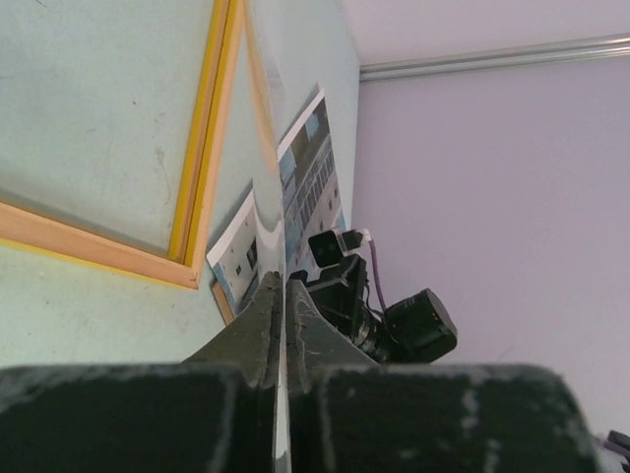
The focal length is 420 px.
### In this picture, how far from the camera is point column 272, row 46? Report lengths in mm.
488 millimeters

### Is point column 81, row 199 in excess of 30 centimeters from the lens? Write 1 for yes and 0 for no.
0

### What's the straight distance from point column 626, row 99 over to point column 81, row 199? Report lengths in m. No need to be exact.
0.95 meters

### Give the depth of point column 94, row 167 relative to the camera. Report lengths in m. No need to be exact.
0.24 meters

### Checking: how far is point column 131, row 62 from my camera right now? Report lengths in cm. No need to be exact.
27 centimeters

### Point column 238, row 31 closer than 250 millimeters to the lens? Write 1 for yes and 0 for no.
0

